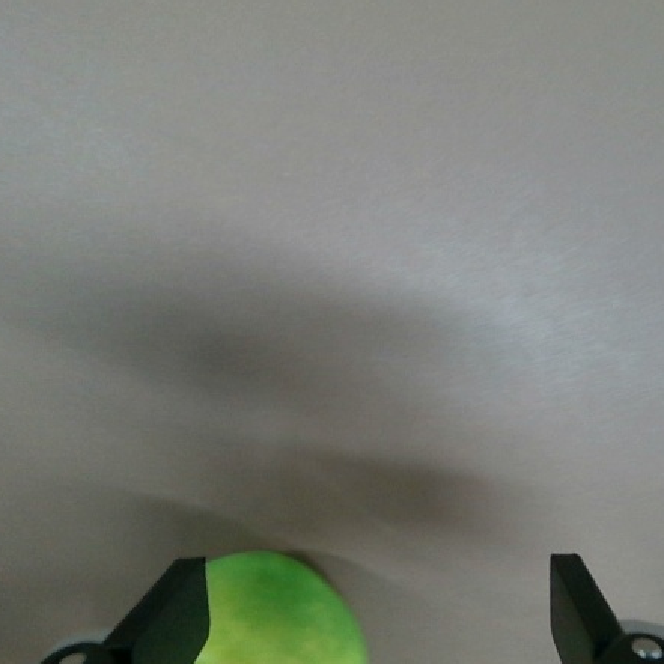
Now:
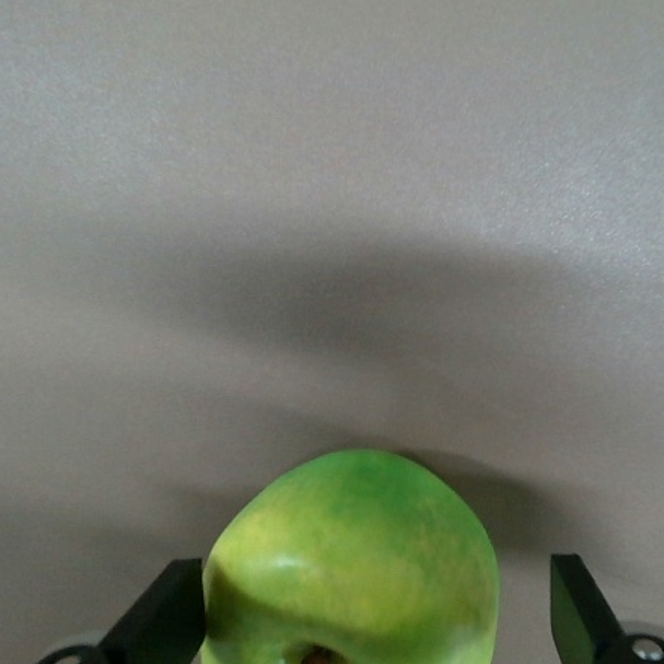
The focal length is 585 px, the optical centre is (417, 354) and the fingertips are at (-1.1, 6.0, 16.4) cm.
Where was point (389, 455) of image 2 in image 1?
[285, 558]
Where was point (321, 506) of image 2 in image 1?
[229, 607]
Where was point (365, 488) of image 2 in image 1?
[266, 591]
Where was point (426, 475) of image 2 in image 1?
[314, 578]
